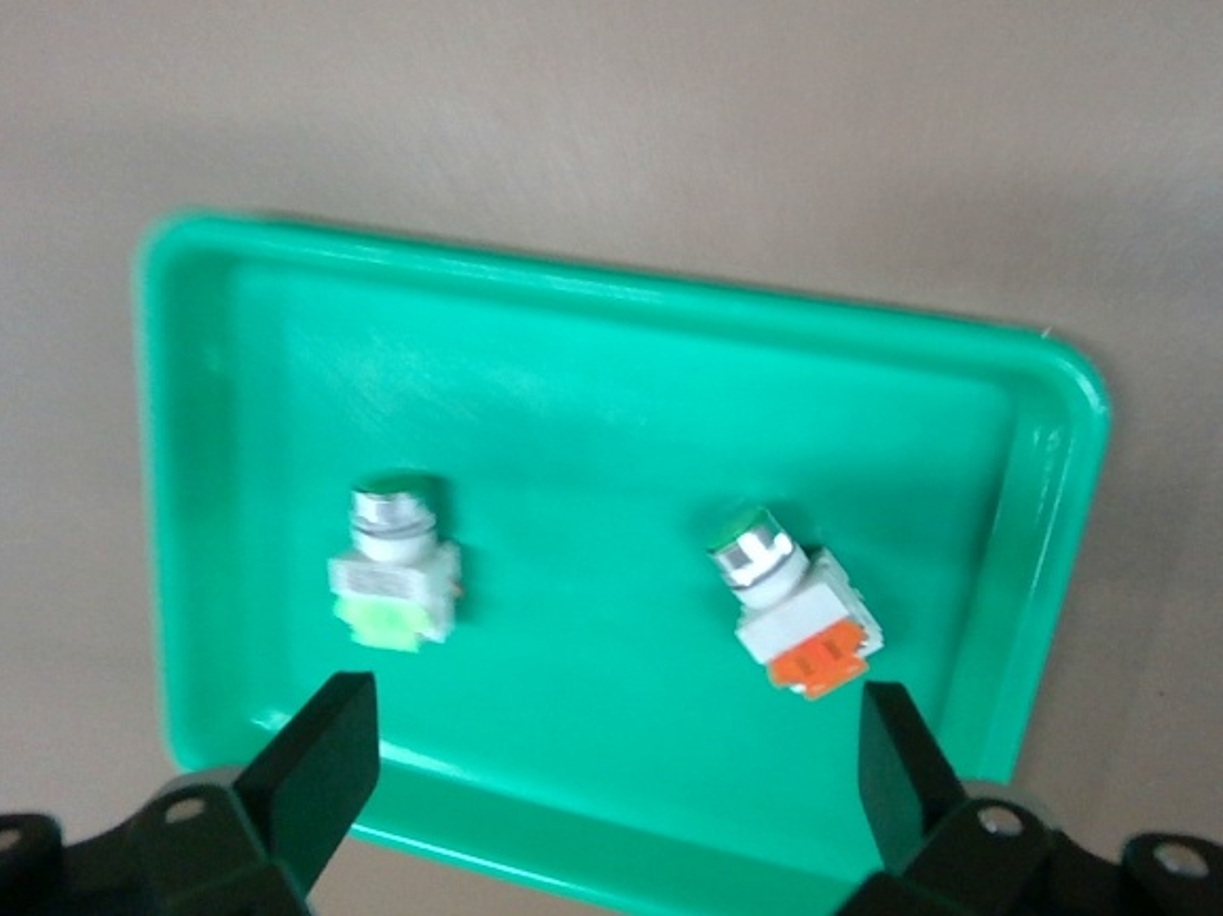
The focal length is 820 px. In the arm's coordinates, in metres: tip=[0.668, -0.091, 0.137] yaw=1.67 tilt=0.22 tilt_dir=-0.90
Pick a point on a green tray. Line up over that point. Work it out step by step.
Green tray: at (591, 747)
Going straight down, the gripper lands at: (714, 506)
Error right in the image ≈ -0.054 m
Error up in the image ≈ -0.109 m
Image right, in the arm's axes = (cos(yaw), sin(yaw)) = (cos(1.67), sin(1.67)) = (-0.099, 0.995)
Image up, in the arm's axes = (-sin(yaw), cos(yaw)) = (-0.995, -0.099)
Move = error right * image right + error up * image up = -0.054 * (-0.099, 0.995) + (-0.109) * (-0.995, -0.099) = (0.114, -0.043) m
New position = tip + move = (0.668, -0.091) + (0.114, -0.043) = (0.782, -0.134) m
Distance to move = sqrt(0.114^2 + (-0.043)^2) = 0.122 m
Already lined up (within 0.02 m)? 0.122 >= 0.02, so no
